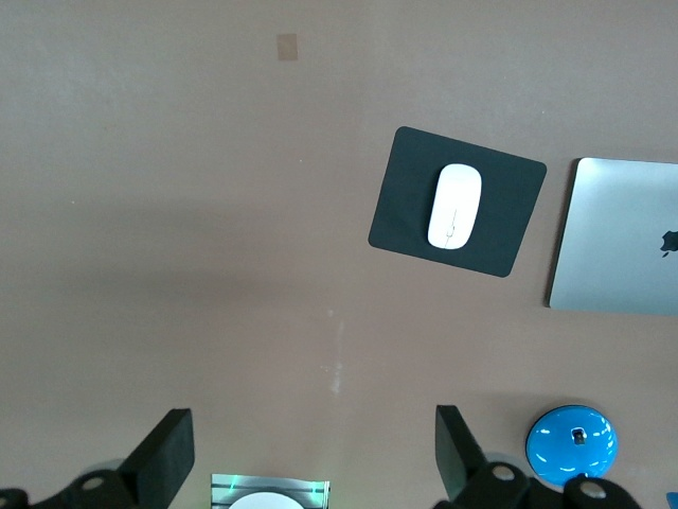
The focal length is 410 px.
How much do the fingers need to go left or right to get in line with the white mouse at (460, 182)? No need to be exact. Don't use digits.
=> right by sixteen centimetres
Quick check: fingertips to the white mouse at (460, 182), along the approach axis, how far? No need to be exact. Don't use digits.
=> thirty-seven centimetres
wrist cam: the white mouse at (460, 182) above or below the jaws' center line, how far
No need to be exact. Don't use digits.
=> up by thirteen centimetres
